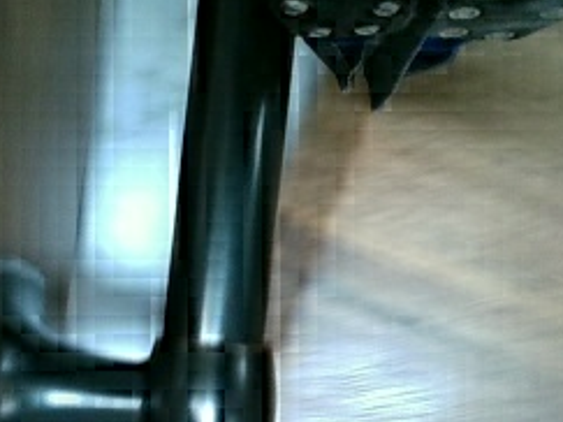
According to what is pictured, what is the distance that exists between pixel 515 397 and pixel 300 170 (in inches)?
3.57

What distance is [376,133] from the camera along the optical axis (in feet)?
0.718

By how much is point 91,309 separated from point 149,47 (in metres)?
0.084

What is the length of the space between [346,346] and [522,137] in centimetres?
8.0

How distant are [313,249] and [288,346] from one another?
0.030 m

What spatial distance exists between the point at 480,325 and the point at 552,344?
0.020m

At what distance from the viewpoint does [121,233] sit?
8.66 inches

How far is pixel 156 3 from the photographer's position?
0.225 metres

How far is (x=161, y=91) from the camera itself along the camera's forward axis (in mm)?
223

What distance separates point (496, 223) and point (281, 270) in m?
0.064

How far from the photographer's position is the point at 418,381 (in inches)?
8.42

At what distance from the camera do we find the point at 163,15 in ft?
0.737

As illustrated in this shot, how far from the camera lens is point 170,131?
8.74 inches

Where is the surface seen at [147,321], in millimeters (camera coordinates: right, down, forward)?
(-41, 34, 218)

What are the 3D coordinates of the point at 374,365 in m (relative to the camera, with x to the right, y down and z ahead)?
(0.027, 0.046, 0.214)

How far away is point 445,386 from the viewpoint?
214mm

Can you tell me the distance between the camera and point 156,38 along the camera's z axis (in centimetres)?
22.4

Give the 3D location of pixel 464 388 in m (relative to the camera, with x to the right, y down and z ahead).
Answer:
(0.053, 0.052, 0.213)
